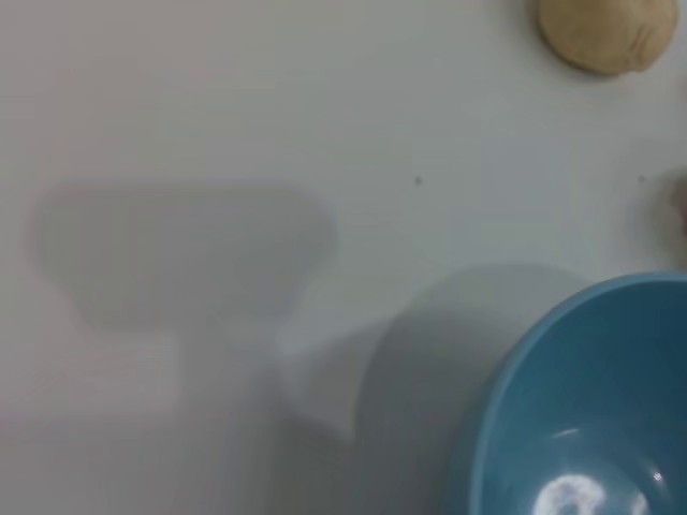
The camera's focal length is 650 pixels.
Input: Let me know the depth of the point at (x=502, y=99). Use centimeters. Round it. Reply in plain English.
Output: The depth of the point at (x=502, y=99) is 30 centimeters.
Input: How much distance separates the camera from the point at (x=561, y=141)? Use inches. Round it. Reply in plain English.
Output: Relative to the camera, the point at (x=561, y=141) sits at a depth of 12 inches.
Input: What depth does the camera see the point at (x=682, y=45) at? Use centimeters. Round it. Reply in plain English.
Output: The point at (x=682, y=45) appears at a camera distance of 34 centimeters.
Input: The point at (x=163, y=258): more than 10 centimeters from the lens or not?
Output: yep
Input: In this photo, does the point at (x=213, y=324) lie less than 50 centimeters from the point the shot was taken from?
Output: yep
